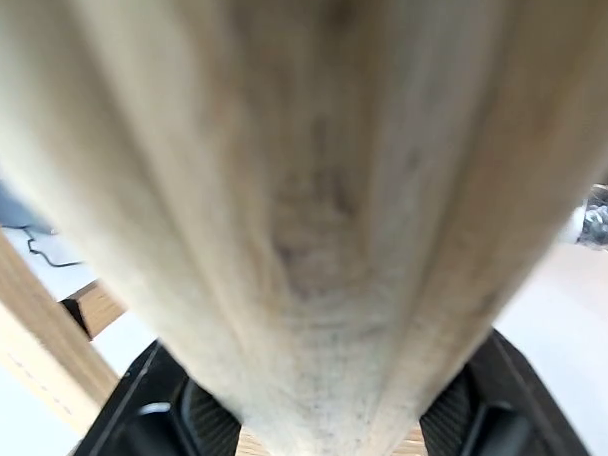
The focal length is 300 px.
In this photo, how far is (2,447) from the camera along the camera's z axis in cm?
21.1

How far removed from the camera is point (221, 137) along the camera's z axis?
3.6 centimetres

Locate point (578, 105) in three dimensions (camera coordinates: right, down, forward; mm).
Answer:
(31, -14, 34)

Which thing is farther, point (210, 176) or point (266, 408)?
point (266, 408)

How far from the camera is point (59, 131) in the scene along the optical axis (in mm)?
38

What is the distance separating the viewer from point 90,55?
0.035 meters

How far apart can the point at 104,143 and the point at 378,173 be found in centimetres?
3.3

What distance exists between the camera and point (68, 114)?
37 millimetres

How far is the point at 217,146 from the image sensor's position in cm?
3.6

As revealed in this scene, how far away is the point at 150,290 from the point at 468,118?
0.049 m

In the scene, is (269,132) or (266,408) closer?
(269,132)

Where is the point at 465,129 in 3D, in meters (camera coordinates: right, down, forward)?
(0.019, -0.011, 0.035)

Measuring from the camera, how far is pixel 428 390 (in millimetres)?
58

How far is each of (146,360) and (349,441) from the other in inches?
1.87

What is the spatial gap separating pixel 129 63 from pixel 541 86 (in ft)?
0.147

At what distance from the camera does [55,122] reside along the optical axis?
0.038 metres

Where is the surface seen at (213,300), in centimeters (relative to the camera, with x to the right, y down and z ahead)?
(-1.4, 1.1, 4.7)

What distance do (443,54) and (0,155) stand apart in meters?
0.052

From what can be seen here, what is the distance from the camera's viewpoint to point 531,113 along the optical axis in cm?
3.4

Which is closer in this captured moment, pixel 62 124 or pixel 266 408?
pixel 62 124

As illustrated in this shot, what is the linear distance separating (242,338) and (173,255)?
18 millimetres
